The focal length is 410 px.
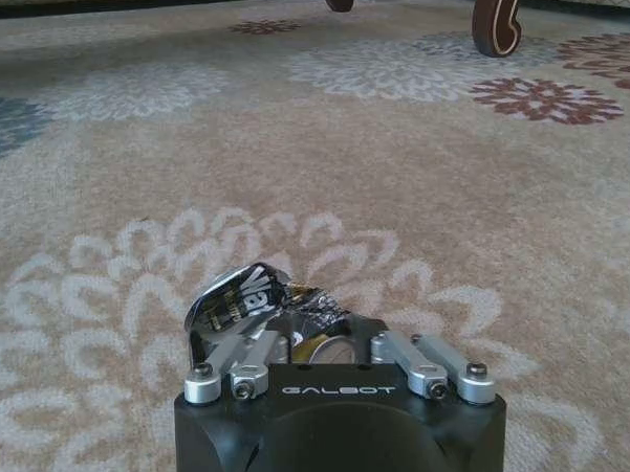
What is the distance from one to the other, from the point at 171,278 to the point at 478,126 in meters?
0.446

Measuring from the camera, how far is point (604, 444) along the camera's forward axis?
0.712ft

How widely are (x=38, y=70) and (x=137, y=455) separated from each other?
89.2cm

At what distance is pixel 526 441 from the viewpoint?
0.218 meters

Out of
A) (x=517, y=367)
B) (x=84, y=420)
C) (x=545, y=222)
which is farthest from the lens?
(x=545, y=222)

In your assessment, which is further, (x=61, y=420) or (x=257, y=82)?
(x=257, y=82)

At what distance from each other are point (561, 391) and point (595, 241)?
172 millimetres

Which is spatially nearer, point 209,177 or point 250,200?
point 250,200

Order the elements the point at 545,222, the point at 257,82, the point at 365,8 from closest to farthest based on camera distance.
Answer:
the point at 545,222 → the point at 257,82 → the point at 365,8

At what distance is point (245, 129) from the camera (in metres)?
0.553

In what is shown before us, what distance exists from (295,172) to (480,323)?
0.255m

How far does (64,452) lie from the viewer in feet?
0.692

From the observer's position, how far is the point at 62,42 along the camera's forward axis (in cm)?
103.5

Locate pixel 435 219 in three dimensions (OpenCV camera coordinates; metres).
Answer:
(0.111, -0.016, 0.381)

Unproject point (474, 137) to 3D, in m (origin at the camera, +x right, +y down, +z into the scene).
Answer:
(0.202, -0.125, 0.522)

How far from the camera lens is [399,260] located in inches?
13.17

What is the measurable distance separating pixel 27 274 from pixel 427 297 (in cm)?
31.4

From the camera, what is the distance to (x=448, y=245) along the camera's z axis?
34.9 centimetres

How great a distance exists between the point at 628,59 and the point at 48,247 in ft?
3.381

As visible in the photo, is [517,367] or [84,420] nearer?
[84,420]

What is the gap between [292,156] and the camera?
48.5 cm

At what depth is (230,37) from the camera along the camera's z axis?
1.033 meters

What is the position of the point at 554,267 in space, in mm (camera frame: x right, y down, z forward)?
(189, 25, 327)
